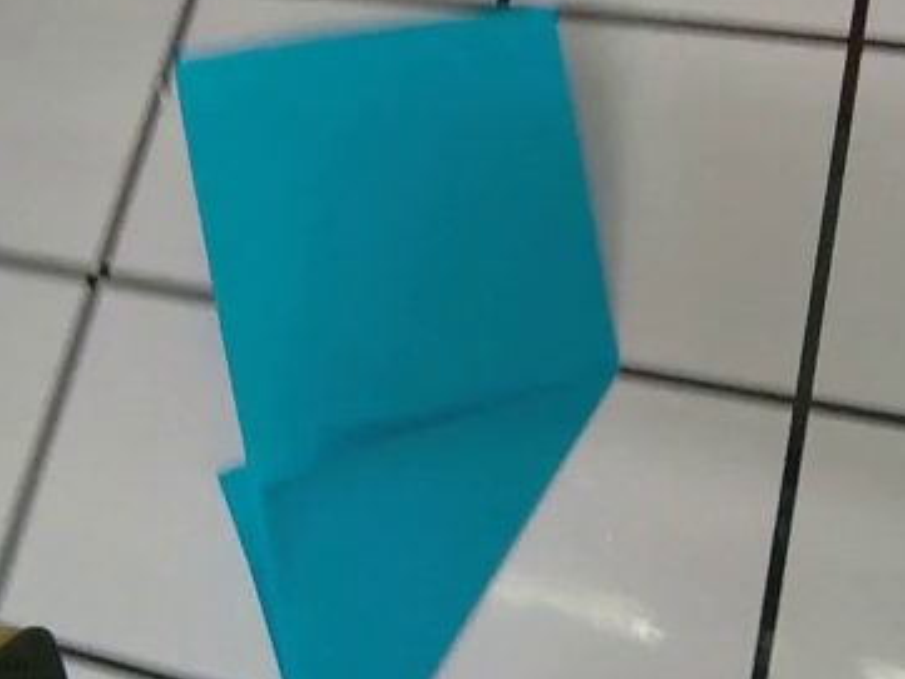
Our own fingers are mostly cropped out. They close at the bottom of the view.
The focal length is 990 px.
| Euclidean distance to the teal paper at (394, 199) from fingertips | 16.6 cm. |
